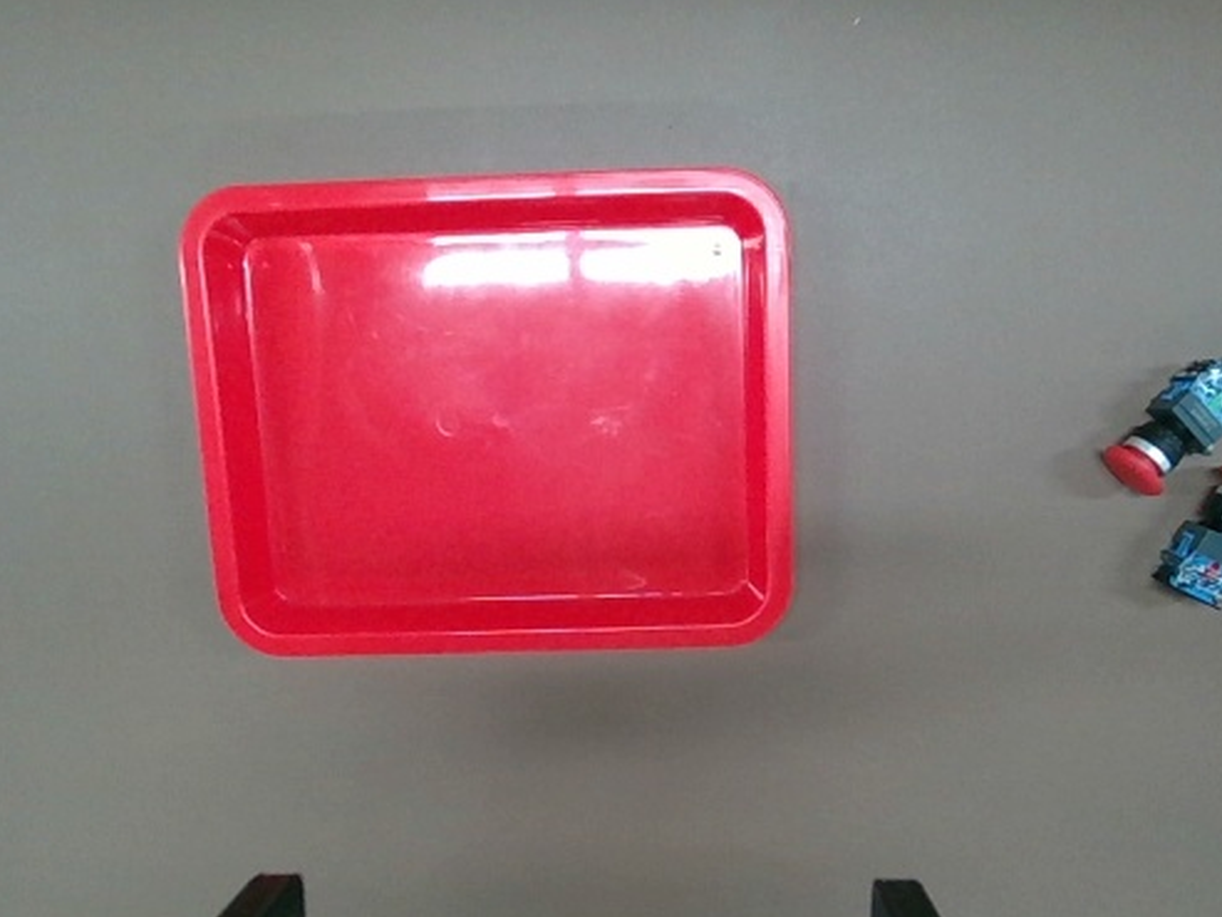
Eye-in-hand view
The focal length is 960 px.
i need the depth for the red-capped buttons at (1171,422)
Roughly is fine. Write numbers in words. Fifty-four centimetres
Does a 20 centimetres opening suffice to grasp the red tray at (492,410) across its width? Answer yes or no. No
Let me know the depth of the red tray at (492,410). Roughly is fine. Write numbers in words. Fifty-six centimetres
